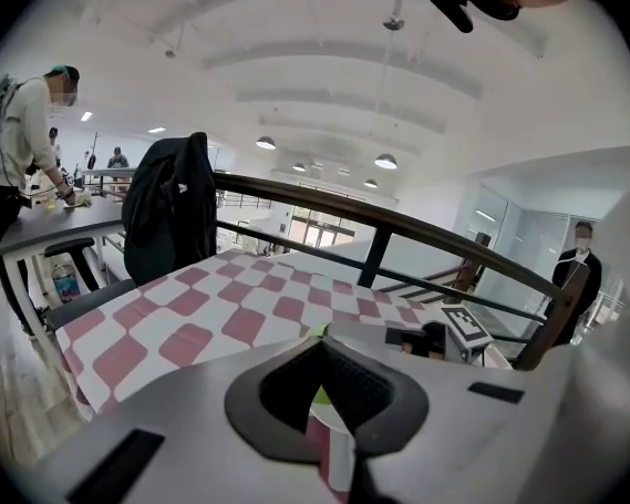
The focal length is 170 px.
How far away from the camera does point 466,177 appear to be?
216.3 centimetres

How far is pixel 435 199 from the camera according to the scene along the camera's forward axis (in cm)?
311.4

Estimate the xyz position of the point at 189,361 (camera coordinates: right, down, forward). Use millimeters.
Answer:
(-176, 152, 175)

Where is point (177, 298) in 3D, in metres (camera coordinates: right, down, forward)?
(-0.279, 0.093, 0.278)

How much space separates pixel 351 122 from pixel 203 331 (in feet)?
16.720

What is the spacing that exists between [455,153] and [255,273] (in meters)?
4.134

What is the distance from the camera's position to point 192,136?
410 millimetres

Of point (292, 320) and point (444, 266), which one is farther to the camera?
point (444, 266)

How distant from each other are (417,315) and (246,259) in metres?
0.588

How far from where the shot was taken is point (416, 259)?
183.1 centimetres

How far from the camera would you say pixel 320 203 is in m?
0.590

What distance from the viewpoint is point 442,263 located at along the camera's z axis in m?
1.786

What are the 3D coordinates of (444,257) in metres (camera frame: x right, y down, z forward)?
(1.608, 0.060, 1.759)

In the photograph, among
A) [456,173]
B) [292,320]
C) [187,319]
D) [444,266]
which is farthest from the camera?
[456,173]

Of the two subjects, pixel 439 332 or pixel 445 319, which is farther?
pixel 445 319

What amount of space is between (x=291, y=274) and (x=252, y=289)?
6.09 inches

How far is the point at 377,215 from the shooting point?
56.1 centimetres

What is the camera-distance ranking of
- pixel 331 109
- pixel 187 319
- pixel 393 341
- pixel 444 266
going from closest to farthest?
pixel 393 341, pixel 187 319, pixel 444 266, pixel 331 109

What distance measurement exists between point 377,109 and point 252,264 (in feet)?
14.370

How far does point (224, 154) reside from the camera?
4.703 metres

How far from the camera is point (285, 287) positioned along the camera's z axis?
17.26 inches

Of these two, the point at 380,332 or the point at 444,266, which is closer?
the point at 380,332

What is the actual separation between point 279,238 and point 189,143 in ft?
1.553
